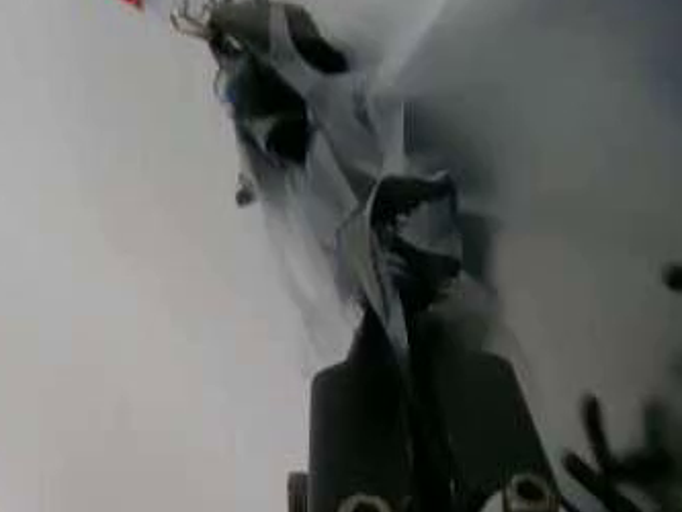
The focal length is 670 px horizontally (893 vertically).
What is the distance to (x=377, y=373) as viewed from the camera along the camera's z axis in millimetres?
123

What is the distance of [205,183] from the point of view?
0.969ft

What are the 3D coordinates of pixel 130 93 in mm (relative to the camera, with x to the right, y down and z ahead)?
(-95, -54, 301)

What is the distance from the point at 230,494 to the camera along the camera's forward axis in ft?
1.15

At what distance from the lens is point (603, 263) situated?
0.22 m

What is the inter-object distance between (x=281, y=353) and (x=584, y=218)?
14.3 cm

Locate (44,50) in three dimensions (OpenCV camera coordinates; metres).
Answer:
(-0.142, -0.073, 0.319)

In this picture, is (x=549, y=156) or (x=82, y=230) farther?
(x=82, y=230)

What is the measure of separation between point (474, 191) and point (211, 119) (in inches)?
4.72

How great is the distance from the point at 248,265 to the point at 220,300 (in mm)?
25

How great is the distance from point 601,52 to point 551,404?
87 mm

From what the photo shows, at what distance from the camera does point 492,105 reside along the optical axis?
0.704ft

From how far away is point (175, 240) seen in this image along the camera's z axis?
0.32 meters

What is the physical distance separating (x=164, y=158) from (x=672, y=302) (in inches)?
8.29

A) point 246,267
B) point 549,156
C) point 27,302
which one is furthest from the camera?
point 27,302

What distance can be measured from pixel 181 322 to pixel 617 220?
8.13 inches

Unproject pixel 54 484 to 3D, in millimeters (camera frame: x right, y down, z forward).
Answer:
(-195, 116, 436)

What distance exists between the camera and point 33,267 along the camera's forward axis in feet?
1.23

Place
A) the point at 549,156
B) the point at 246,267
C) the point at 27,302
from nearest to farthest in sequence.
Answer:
1. the point at 549,156
2. the point at 246,267
3. the point at 27,302

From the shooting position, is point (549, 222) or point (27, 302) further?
point (27, 302)

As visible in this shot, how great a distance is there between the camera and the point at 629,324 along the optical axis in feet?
0.73

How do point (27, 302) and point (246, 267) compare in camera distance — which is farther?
point (27, 302)

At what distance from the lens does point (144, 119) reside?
0.990ft
